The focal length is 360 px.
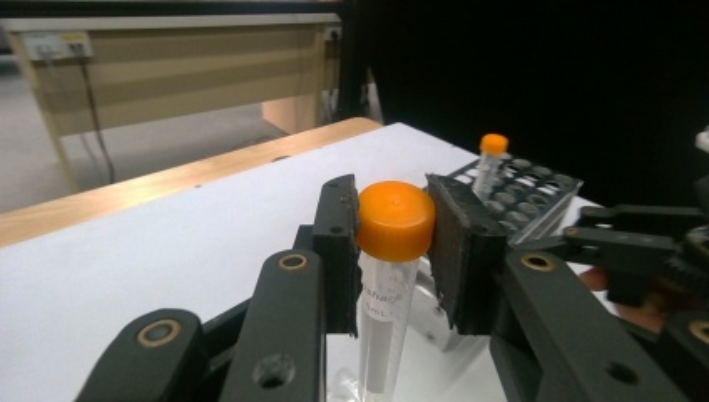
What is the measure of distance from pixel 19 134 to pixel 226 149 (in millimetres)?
1192

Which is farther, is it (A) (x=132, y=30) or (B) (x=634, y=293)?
(A) (x=132, y=30)

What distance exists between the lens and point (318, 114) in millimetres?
1941

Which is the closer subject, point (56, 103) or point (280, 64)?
point (56, 103)

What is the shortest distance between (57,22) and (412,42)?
3.900 feet

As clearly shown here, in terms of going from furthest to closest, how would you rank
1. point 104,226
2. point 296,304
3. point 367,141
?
point 367,141 → point 104,226 → point 296,304

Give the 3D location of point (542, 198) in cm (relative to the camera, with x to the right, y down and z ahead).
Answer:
(18.6, -0.2, 35.3)

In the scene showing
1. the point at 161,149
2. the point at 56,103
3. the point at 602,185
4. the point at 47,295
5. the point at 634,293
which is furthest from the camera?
the point at 161,149

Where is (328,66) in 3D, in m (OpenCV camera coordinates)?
(-0.124, -0.686, 1.858)

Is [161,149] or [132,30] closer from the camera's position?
[132,30]

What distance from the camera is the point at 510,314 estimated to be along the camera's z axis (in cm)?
7.3

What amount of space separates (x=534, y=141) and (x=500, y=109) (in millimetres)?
149

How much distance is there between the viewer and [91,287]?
31.0 centimetres

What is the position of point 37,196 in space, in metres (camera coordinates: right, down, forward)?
(-1.359, -0.014, 1.549)

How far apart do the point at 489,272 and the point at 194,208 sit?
0.399 meters

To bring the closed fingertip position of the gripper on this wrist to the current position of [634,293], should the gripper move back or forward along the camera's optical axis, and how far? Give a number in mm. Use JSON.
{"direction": "forward", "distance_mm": 76}

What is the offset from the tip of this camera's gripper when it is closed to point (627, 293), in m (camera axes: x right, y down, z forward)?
(0.135, 0.043, 0.077)

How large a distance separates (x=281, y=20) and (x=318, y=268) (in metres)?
1.756

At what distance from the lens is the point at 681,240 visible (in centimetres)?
19.2

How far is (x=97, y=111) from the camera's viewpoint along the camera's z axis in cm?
131.7

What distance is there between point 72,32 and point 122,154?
2.546ft

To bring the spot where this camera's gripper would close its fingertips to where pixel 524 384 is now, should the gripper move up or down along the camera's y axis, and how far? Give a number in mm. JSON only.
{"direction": "down", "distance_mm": 27}

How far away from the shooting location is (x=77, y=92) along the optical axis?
4.090 feet

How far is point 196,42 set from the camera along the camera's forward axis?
142.8 cm

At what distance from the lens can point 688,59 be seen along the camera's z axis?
78.3 centimetres

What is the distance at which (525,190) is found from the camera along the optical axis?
14.27 inches

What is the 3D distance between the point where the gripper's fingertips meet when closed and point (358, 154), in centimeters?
46.1
